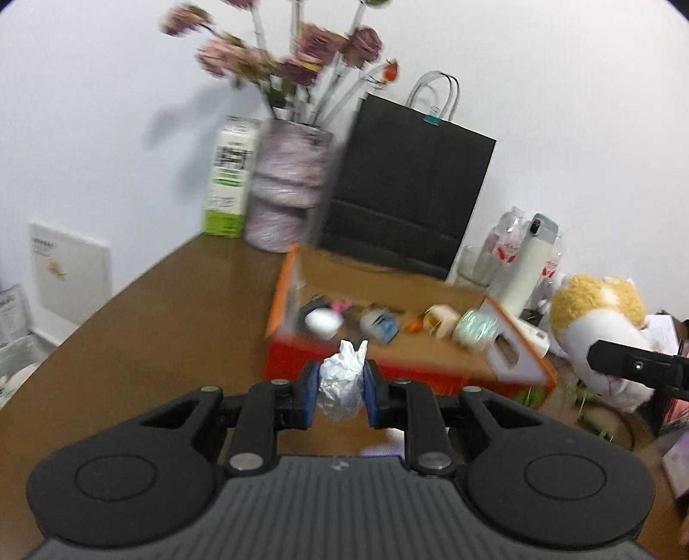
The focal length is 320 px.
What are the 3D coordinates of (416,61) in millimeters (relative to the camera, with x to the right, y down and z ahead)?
(151, -461, 522)

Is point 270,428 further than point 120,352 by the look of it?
No

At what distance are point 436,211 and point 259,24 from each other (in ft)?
1.793

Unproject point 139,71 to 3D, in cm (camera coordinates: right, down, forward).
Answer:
(-49.2, -52.8, 53.0)

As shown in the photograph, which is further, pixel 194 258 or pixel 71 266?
pixel 71 266

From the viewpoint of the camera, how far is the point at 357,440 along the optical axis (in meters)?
0.266

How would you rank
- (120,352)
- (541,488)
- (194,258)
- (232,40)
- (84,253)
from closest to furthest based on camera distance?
(541,488) → (120,352) → (232,40) → (194,258) → (84,253)

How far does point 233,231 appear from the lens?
59.6 cm

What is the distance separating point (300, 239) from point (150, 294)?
0.318m

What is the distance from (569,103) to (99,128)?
3.838 feet

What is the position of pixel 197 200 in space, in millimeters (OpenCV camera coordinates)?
(-331, -202, 667)

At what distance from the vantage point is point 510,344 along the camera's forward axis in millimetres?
416

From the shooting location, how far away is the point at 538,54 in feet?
1.555

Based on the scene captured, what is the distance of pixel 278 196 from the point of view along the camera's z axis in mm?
534

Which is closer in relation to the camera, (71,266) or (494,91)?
(494,91)

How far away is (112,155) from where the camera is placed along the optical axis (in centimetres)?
61.7

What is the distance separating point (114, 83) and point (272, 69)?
50.1 centimetres

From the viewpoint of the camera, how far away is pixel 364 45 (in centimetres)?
37.3

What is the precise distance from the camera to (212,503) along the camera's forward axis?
45 millimetres

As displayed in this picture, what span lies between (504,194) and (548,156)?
0.154 metres

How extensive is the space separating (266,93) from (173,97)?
30.2 cm

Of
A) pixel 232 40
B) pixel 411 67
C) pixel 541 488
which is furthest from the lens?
pixel 411 67

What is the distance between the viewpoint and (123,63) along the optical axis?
20.27 inches
